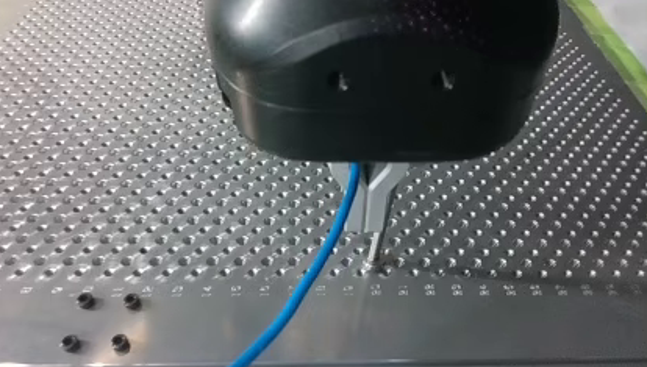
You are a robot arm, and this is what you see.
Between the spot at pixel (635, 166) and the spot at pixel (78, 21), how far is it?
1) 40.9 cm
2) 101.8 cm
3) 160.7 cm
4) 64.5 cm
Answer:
4
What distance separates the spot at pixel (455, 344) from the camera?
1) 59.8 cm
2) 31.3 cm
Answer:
2
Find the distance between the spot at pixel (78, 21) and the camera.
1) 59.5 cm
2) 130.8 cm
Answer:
1
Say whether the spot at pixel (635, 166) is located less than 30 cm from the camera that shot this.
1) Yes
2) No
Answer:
2
